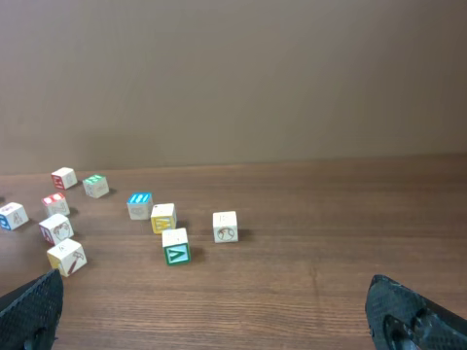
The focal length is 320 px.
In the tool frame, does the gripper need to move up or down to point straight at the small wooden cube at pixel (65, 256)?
In the gripper frame, pointing straight at the small wooden cube at pixel (65, 256) requires the gripper to move down.
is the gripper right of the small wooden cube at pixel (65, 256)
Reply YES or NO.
YES
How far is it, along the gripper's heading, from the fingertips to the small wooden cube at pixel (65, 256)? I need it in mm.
Along the gripper's pointing direction, the small wooden cube at pixel (65, 256) lies ahead of the fingertips by 221 millimetres.
